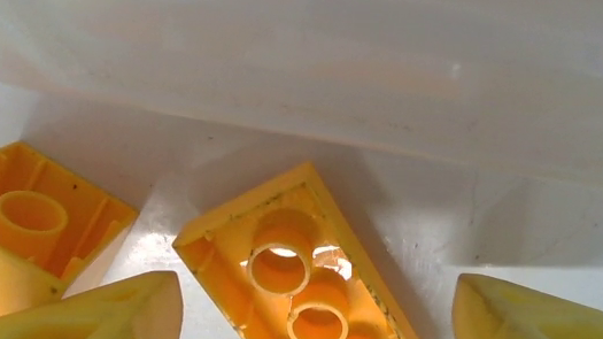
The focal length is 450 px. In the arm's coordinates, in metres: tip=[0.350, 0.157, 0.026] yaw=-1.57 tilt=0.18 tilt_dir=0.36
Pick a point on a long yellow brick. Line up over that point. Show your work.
Long yellow brick: pixel (326, 317)
Where the gripper would land: (318, 294)
Error right in the image: about 0.002 m
Error up in the image: about -0.008 m
Image right, in the arm's axes = (cos(yaw), sin(yaw)) = (cos(-1.57), sin(-1.57)) = (0.001, -1.000)
Image up, in the arm's axes = (-sin(yaw), cos(yaw)) = (1.000, 0.001)
Move = error right * image right + error up * image up = 0.002 * (0.001, -1.000) + (-0.008) * (1.000, 0.001) = (-0.008, -0.002) m
Goal = tip + move = (0.350, 0.157) + (-0.008, -0.002) = (0.342, 0.155) m
Distance to move = sqrt((-0.008)^2 + (-0.002)^2) = 0.008 m
Already lined up (within 0.02 m)? 0.008 < 0.02, so yes
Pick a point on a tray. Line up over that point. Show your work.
Tray: pixel (349, 76)
Where the gripper would land: (318, 294)
Error right in the image: about 0.005 m
Error up in the image: about 0.044 m
Image right, in the arm's axes = (cos(yaw), sin(yaw)) = (cos(-1.57), sin(-1.57)) = (0.001, -1.000)
Image up, in the arm's axes = (-sin(yaw), cos(yaw)) = (1.000, 0.001)
Move = error right * image right + error up * image up = 0.005 * (0.001, -1.000) + 0.044 * (1.000, 0.001) = (0.044, -0.005) m
Goal = tip + move = (0.350, 0.157) + (0.044, -0.005) = (0.394, 0.152) m
Distance to move = sqrt(0.044^2 + (-0.005)^2) = 0.044 m
Already lined up (within 0.02 m)? 0.044 >= 0.02, so no
